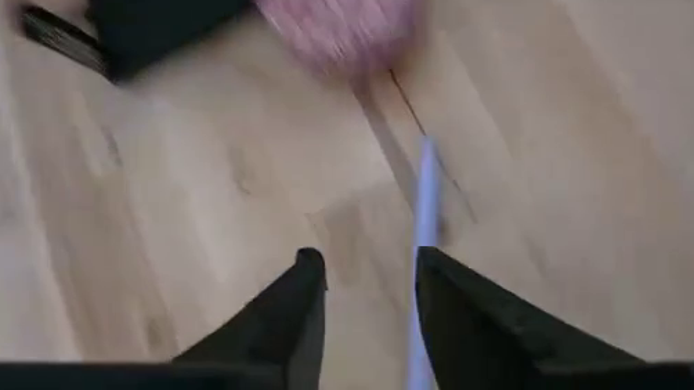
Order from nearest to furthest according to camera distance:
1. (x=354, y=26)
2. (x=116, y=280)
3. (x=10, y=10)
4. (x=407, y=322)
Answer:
(x=354, y=26), (x=407, y=322), (x=116, y=280), (x=10, y=10)

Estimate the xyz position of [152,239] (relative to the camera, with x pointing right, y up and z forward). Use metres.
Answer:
(-0.092, -0.021, 0.209)

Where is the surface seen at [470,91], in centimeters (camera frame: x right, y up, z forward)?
(5.0, 4.2, 18.5)

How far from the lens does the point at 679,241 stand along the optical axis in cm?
16.4

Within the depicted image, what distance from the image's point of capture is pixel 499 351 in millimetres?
66

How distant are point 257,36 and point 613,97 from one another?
15.3cm

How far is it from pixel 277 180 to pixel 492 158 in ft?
0.300

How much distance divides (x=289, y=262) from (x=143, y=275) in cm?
7.3

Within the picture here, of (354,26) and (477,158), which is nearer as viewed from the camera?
(354,26)

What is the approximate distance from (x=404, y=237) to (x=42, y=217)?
7.29 inches

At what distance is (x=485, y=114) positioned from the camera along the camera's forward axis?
0.183 m

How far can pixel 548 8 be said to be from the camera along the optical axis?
0.183m

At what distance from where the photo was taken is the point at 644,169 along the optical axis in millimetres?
169

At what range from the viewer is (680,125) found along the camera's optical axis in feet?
0.551

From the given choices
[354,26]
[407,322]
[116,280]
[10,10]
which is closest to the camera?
[354,26]

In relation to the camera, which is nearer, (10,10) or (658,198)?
(658,198)

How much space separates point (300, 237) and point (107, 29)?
0.498 feet

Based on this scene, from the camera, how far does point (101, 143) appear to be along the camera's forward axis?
22.1cm

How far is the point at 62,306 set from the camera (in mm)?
215

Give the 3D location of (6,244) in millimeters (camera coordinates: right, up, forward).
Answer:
(-180, -26, 227)

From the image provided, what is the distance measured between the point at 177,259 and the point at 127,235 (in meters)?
0.030

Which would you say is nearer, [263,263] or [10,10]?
[263,263]

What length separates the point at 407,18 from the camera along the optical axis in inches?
6.09
